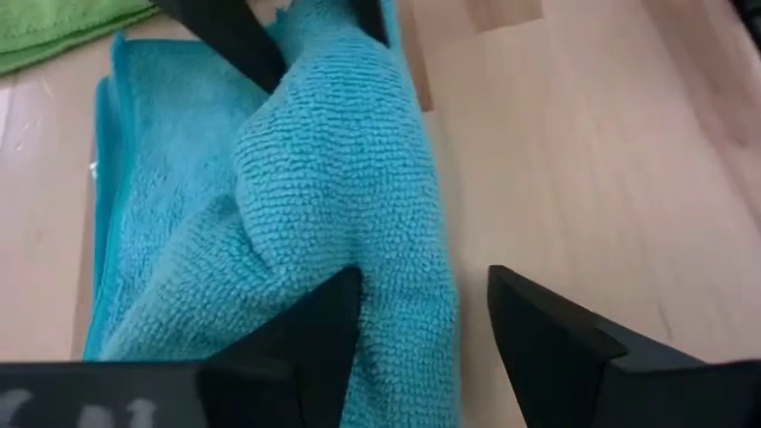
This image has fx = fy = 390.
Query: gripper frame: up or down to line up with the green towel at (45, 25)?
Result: up
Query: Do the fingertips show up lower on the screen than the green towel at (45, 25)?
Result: Yes.
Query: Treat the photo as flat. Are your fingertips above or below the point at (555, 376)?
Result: Above.
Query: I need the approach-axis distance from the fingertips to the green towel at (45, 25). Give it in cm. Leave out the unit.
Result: 8.0
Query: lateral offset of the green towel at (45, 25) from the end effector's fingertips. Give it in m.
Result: 0.152 left
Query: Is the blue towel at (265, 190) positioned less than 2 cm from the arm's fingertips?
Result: No.
